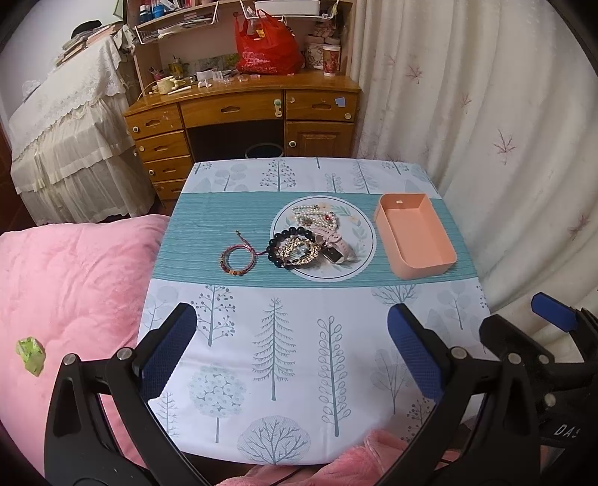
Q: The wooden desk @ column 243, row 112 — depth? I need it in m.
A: 1.186 metres
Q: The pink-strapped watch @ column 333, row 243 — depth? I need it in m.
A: 0.446 metres
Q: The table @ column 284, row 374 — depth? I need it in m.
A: 0.309 metres
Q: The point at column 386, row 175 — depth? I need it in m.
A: 0.616 metres
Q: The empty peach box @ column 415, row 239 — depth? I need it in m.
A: 0.473 metres
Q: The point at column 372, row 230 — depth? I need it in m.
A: 0.486 metres
